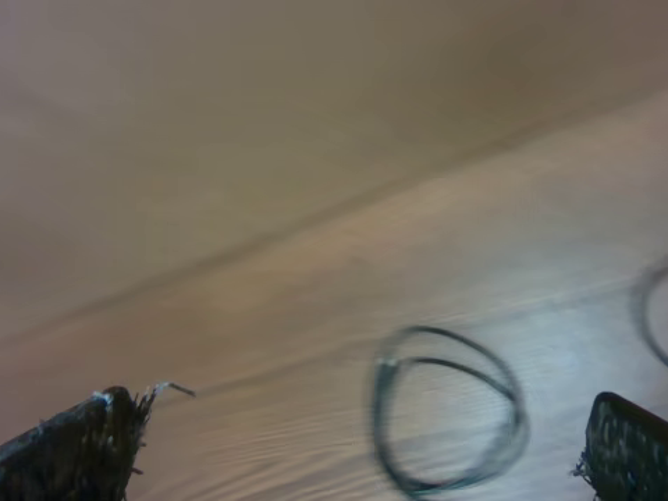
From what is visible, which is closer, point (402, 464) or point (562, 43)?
point (562, 43)

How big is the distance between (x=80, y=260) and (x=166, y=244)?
0.107 metres

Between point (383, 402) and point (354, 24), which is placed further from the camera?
point (383, 402)

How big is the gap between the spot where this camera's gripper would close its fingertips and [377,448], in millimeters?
366

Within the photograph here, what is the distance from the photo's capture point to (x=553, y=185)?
415 mm

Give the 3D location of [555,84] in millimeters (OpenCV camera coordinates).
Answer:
(194, -146, 378)

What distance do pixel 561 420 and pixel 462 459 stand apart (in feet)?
0.297

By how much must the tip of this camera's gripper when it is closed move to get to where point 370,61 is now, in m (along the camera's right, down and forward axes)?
(0.021, -0.177, 0.244)

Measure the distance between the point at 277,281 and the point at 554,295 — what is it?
1.000 ft

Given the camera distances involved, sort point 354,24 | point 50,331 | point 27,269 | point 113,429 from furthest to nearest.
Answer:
point 50,331 → point 27,269 → point 354,24 → point 113,429

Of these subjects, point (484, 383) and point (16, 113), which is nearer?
point (16, 113)

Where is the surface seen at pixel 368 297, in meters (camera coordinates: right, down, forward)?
(0.037, 0.049, 0.478)

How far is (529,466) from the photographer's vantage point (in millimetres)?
358

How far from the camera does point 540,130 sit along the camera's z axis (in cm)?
43.5

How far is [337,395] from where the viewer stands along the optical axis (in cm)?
46.1

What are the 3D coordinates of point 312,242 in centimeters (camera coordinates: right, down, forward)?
(-2.4, -0.9, 53.4)

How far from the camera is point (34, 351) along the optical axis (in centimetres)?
73.2

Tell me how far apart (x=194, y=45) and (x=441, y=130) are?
226 mm

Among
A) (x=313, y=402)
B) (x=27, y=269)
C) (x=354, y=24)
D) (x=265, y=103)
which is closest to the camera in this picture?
(x=354, y=24)

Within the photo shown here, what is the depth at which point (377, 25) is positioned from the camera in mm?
309

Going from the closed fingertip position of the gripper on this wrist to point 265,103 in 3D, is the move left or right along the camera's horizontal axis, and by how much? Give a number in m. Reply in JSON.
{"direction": "left", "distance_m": 0.062}

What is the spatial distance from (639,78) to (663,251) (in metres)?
0.158

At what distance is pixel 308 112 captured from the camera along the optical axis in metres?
0.380

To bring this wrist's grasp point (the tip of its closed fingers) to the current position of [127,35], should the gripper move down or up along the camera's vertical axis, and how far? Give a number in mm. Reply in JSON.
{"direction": "up", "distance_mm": 172}

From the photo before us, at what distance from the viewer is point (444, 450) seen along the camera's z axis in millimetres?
395

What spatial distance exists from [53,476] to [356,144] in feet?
1.266

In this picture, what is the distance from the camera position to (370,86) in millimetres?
361
